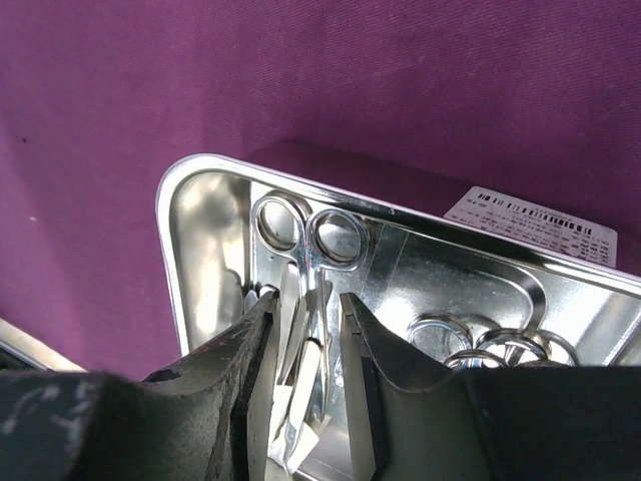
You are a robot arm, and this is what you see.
(1) Give the depth of the surface at (x=265, y=24) relative to the camera. (in centimetres) A rough figure will do. Tell me briefly.
Solution: 13 cm.
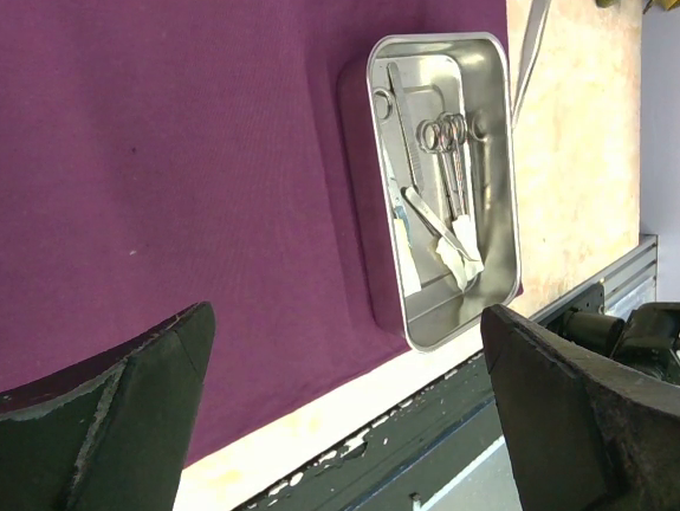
(2) Give the depth of the surface at (x=176, y=123) relative to the camera. (in centimetres) A rough figure will do. Tell me briefly.
Solution: 28 cm.
